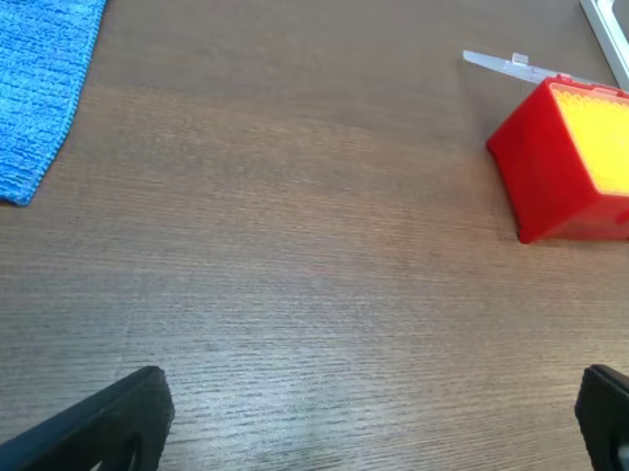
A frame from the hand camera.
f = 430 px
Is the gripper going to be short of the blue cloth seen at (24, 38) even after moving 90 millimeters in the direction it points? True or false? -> True.
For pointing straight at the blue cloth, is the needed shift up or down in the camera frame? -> Up.
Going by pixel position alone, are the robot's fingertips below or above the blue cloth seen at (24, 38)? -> Below.
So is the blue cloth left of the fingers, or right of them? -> Left.
